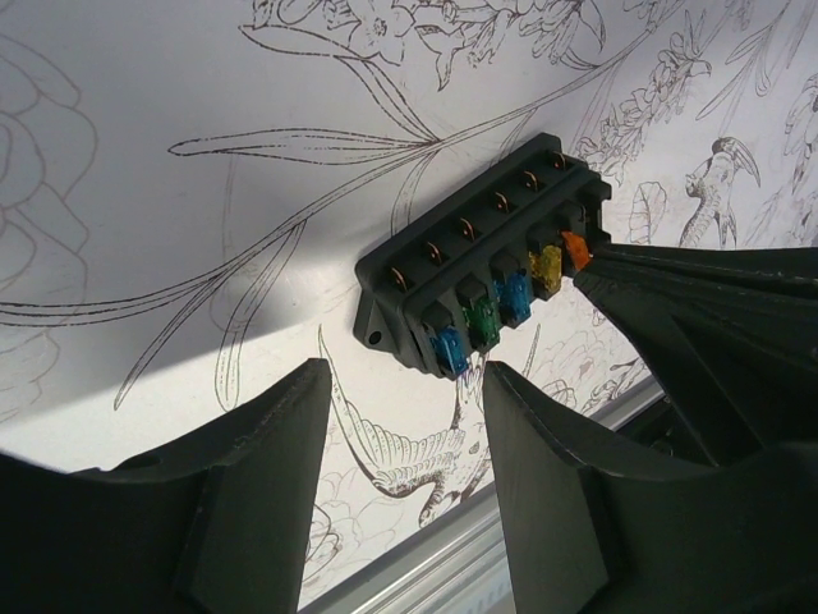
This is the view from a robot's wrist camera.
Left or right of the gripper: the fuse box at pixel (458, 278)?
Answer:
Right, that's it.
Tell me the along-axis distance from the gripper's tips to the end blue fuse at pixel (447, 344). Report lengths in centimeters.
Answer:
That'd be 1.2 centimetres.
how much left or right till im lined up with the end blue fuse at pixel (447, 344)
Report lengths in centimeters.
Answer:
Something like 1.9 centimetres right.
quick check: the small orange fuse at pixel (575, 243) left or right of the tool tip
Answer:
My answer: right.
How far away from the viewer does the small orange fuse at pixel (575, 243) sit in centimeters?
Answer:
17.7 centimetres from the camera.
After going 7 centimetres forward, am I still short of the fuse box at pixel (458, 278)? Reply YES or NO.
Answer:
NO
